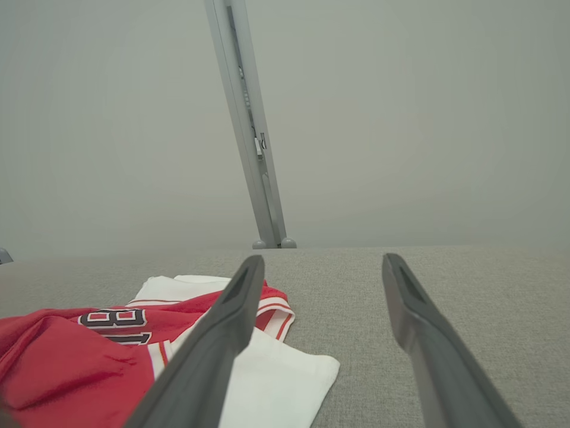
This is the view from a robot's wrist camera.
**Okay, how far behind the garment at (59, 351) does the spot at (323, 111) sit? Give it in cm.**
35.5 cm.

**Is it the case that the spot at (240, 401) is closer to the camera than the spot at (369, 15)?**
Yes.

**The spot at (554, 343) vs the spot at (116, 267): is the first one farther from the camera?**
No.

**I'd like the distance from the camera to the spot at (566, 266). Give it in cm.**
29.4 cm.

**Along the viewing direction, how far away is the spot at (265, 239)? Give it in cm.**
75.5 cm.

